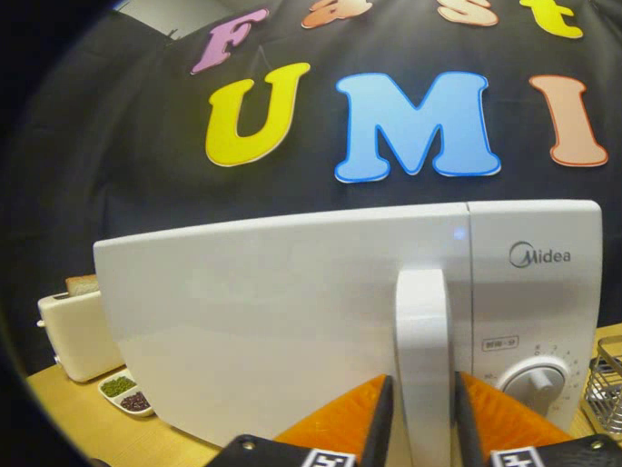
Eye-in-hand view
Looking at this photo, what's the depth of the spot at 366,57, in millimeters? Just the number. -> 615
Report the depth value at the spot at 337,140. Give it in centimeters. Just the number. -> 61.2
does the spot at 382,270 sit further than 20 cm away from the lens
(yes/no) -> no
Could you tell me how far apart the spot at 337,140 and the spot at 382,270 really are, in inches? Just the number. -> 21.4
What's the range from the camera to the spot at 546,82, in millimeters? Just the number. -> 450
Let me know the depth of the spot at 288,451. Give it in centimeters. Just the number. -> 6.7
